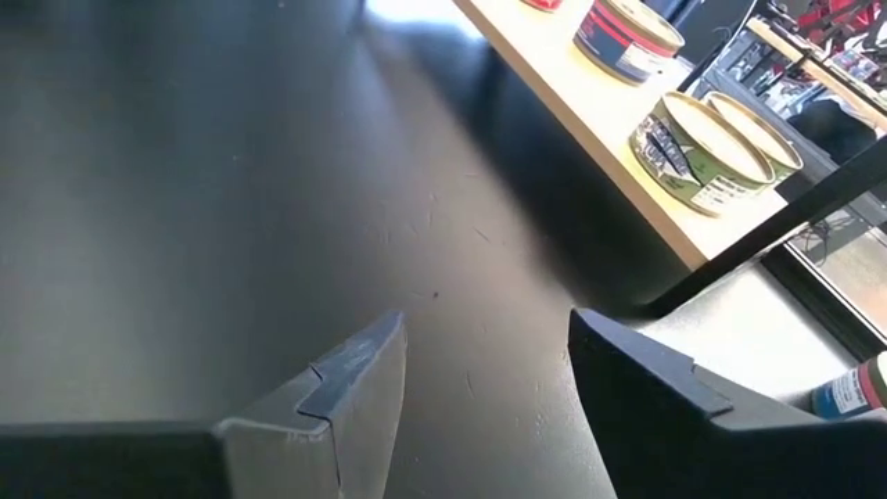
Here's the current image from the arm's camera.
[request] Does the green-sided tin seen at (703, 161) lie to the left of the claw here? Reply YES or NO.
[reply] NO
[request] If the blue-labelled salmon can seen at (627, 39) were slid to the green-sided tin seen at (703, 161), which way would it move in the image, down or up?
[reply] down
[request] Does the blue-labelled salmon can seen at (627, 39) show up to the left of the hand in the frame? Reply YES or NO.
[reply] NO
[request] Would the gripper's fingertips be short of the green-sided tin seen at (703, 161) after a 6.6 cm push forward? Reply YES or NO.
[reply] YES
